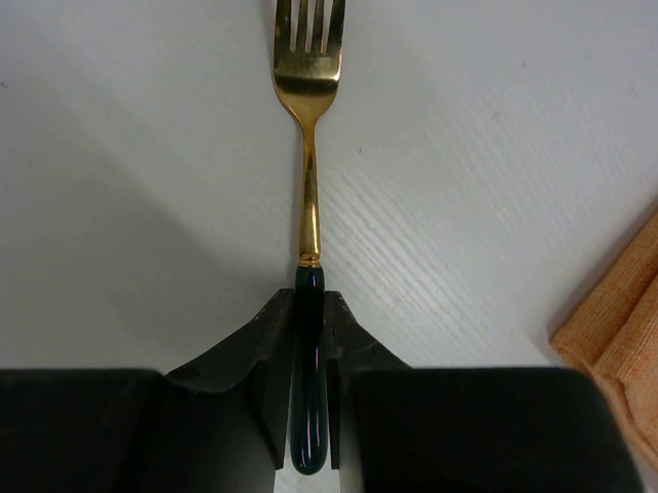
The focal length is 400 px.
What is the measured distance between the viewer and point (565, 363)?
19.7 centimetres

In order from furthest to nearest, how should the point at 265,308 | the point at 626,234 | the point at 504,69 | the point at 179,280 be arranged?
the point at 626,234
the point at 504,69
the point at 179,280
the point at 265,308

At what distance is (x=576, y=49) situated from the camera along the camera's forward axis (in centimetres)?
17.5

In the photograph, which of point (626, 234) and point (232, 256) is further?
point (626, 234)

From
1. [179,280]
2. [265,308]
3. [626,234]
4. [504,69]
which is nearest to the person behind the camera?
[265,308]

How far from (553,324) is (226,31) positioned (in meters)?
0.19

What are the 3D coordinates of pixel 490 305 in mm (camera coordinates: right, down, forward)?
(72, 24, 181)

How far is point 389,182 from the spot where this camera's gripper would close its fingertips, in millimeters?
53

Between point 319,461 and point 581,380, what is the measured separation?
0.14 m

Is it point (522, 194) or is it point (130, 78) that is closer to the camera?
point (130, 78)

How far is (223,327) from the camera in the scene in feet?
0.49

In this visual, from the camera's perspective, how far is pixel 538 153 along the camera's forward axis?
0.18 metres

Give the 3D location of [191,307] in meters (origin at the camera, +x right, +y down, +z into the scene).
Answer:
(-0.051, 0.020, 0.145)

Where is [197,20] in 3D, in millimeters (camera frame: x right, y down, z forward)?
(-45, -78, 133)

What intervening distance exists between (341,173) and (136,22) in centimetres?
8.4

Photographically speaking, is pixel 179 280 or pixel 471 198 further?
pixel 471 198

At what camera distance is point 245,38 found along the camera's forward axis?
13.8 cm

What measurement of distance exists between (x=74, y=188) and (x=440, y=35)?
0.14 metres

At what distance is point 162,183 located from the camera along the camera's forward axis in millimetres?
137

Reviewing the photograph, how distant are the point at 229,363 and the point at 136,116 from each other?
0.315 feet

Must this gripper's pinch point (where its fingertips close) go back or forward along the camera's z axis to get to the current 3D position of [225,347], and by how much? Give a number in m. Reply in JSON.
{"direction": "back", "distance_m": 0.061}

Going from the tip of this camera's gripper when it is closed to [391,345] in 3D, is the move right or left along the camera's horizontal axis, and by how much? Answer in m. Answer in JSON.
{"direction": "right", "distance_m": 0.031}

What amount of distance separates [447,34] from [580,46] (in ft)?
0.22

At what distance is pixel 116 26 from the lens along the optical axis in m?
0.13

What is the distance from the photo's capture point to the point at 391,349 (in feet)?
0.56

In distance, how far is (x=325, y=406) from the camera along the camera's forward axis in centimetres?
15.0

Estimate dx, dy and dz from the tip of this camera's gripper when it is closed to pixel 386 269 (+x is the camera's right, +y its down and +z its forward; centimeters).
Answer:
(2.8, -0.9, 1.5)
